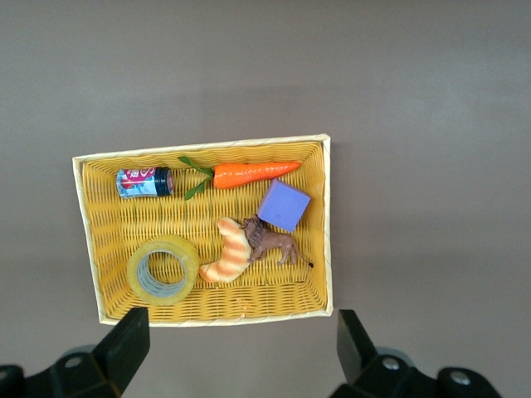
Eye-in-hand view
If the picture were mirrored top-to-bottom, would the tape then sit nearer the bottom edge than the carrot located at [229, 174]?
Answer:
no
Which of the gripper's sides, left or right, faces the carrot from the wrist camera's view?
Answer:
left
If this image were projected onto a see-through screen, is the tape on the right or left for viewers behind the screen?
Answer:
right
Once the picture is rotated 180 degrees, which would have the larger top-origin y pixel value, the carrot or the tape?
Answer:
the carrot
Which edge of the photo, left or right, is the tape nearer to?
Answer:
left
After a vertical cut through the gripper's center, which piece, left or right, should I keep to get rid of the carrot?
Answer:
right
